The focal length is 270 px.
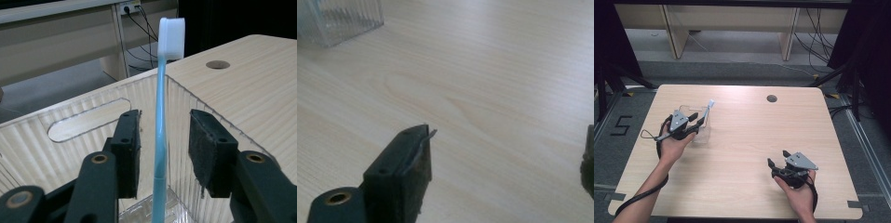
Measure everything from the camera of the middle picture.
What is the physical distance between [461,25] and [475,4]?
8.0cm

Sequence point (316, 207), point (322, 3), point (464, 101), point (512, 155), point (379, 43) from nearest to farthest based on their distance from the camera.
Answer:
point (316, 207) < point (512, 155) < point (464, 101) < point (322, 3) < point (379, 43)

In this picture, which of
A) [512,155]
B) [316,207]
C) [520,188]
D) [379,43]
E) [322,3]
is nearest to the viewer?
[316,207]

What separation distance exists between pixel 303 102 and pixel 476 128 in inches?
5.76

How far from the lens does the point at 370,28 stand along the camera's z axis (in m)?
0.340

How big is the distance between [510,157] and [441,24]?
227 millimetres

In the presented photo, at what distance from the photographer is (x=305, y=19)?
30.4cm

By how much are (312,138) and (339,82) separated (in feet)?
0.233

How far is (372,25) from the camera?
340mm

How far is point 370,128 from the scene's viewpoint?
8.27 inches

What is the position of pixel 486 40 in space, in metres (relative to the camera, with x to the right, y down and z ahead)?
(0.048, -0.081, 0.310)

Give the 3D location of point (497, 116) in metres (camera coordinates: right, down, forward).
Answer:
(0.041, 0.004, 0.210)

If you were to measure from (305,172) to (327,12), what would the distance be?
0.591 ft

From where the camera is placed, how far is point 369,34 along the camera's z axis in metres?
0.336

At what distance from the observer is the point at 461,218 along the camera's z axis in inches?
5.80

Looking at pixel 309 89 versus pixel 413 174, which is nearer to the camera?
pixel 413 174

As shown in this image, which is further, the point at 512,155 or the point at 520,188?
the point at 512,155

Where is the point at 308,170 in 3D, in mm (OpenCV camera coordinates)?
(-86, 38, 184)

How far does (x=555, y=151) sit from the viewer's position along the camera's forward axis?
0.581ft

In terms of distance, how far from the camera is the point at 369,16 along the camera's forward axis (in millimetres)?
331

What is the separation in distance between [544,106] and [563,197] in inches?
3.36

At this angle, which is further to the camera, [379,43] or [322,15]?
[379,43]

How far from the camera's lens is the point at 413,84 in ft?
0.825
